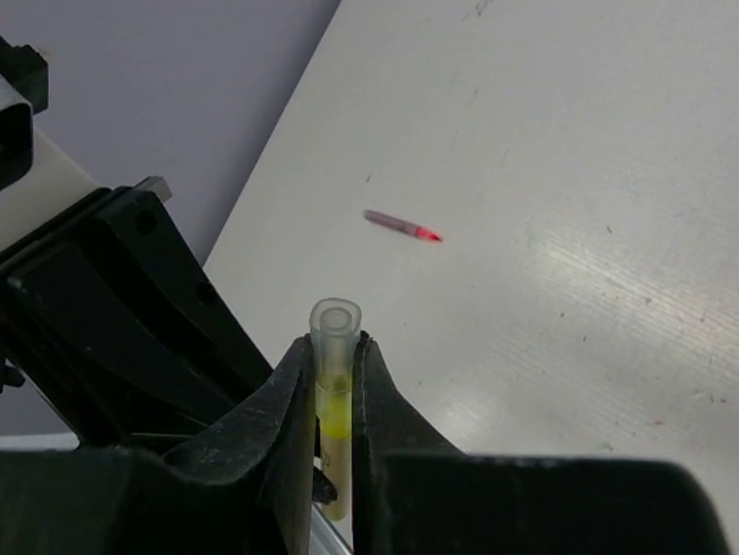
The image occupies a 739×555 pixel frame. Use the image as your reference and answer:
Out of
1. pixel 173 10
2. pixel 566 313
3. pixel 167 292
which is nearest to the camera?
pixel 167 292

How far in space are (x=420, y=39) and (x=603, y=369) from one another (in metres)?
0.421

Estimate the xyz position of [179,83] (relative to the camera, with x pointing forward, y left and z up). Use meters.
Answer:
(0.701, 0.240, 0.244)

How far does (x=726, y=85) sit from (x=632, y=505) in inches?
18.94

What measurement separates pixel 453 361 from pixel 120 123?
0.493 meters

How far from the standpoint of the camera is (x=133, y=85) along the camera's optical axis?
66.8 cm

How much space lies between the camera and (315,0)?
0.766 metres

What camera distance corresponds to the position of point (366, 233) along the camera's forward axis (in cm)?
61.3

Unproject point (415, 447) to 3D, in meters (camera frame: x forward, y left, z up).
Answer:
(0.079, -0.006, -0.024)

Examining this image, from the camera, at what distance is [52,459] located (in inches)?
1.32

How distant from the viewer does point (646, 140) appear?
0.442 m

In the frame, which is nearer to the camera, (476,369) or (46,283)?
(46,283)

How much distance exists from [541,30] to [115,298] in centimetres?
49.3

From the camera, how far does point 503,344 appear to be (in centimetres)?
47.5

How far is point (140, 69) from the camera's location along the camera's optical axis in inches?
26.21

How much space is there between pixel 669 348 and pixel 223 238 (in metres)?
0.584

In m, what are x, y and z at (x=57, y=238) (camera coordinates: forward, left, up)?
(0.183, 0.103, 0.013)

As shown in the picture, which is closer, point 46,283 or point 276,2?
point 46,283

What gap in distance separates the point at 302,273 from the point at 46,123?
33.7cm

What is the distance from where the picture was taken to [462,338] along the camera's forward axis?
50.2cm

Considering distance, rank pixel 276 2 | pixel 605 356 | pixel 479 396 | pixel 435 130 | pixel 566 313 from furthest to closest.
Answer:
1. pixel 276 2
2. pixel 435 130
3. pixel 479 396
4. pixel 566 313
5. pixel 605 356

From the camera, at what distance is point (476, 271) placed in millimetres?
511

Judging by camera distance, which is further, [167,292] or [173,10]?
[173,10]
